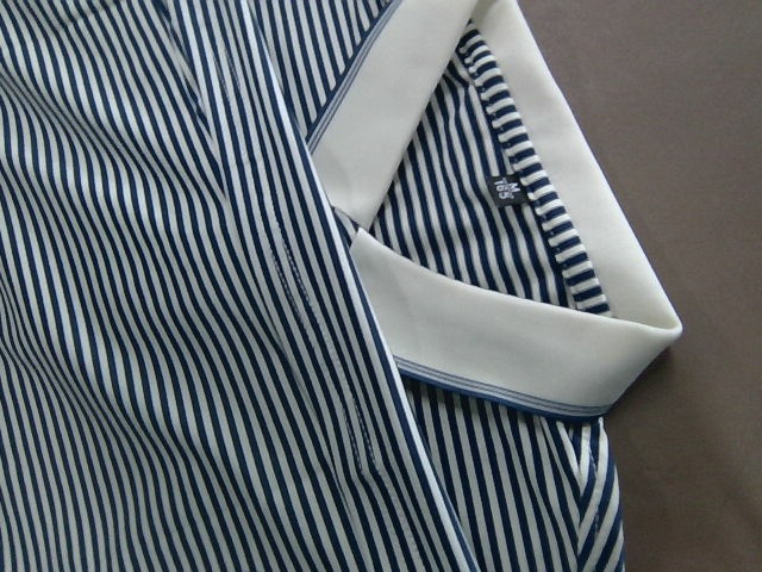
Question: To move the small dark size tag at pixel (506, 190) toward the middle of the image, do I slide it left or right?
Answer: left

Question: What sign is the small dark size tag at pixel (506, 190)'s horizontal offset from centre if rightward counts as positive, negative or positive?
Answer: positive

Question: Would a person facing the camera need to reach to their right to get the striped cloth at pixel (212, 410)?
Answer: yes

